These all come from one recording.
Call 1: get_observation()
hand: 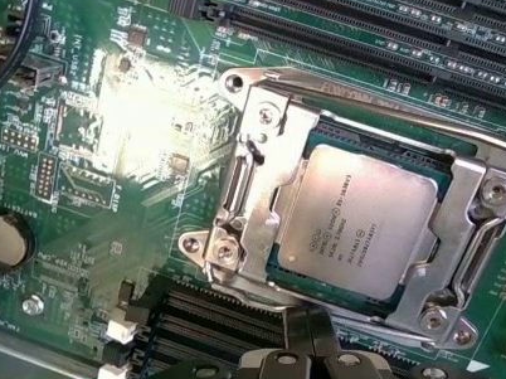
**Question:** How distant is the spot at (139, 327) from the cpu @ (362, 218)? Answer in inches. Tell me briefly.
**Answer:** Somewhere around 3.2 inches.

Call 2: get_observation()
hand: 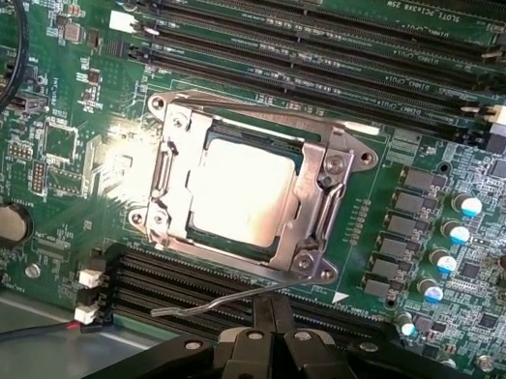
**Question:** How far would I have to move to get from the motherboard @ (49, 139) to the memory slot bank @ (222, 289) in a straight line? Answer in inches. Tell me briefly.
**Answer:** Somewhere around 4.3 inches.

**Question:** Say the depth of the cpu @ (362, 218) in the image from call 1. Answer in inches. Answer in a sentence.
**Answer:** I'd estimate 5.7 inches.

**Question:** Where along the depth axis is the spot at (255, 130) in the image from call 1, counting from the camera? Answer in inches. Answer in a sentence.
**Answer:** I'd estimate 5.7 inches.

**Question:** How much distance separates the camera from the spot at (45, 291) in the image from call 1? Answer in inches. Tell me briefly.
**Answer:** 7.3 inches or so.

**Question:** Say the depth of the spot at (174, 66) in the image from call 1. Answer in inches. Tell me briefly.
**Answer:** Estimated at 5.9 inches.

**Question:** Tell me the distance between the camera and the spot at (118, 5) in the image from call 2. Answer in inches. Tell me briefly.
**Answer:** About 6.4 inches from the camera.

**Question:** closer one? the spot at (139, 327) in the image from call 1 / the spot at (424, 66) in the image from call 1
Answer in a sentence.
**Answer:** The spot at (424, 66) in the image from call 1 is the nearer one.

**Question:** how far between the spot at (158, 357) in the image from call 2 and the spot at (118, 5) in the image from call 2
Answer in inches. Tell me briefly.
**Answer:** Around 5.7 inches.

